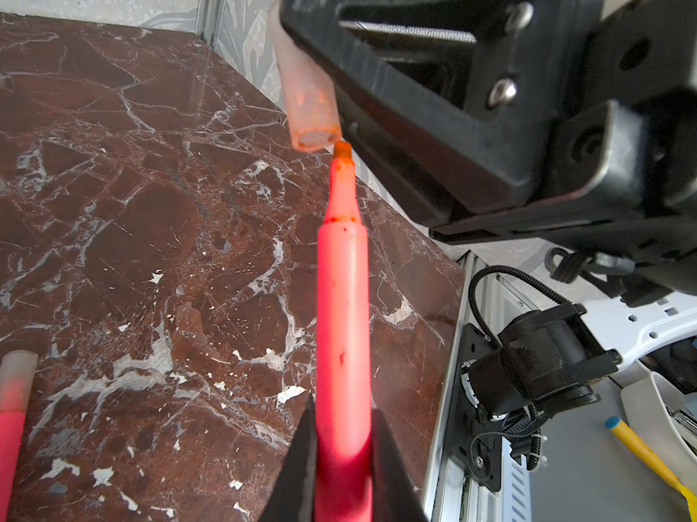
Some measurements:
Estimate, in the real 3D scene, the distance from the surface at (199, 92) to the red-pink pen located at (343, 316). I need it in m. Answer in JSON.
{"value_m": 0.540}

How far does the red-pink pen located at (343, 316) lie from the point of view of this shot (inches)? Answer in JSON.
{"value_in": 2.9}

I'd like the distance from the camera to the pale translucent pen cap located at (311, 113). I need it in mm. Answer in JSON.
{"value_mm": 86}

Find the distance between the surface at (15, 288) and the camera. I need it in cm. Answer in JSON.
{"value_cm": 21.2}

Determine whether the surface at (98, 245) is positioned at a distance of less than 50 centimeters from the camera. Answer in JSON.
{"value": true}

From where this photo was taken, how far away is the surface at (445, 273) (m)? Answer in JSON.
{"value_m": 0.527}

